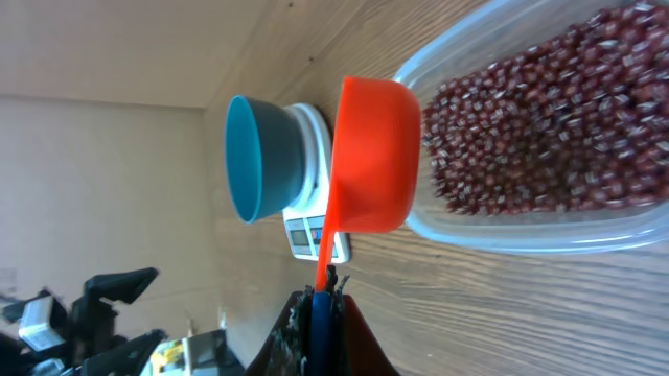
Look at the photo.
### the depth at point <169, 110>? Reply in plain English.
Along the camera's viewing axis, point <169, 110> is 1131 mm out.

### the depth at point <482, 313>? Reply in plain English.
Along the camera's viewing axis, point <482, 313> is 263 mm out.

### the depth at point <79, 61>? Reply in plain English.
Along the camera's viewing axis, point <79, 61> is 748 mm out.

